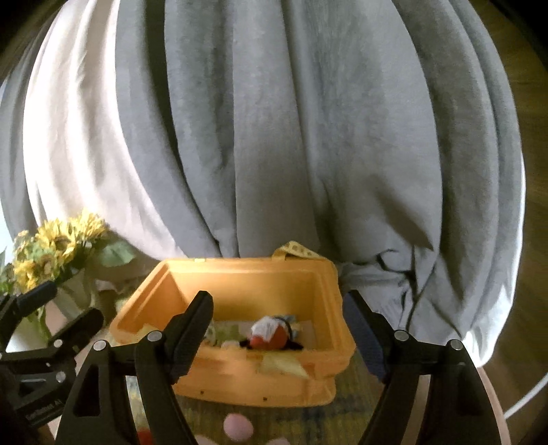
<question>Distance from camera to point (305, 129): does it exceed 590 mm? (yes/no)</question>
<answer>No</answer>
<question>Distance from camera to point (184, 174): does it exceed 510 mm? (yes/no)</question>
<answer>No</answer>
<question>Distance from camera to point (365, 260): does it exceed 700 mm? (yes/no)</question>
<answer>No</answer>
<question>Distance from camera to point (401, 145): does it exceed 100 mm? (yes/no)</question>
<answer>Yes</answer>
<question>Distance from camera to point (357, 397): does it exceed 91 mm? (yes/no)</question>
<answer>Yes</answer>
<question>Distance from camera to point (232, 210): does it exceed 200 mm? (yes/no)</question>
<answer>Yes</answer>
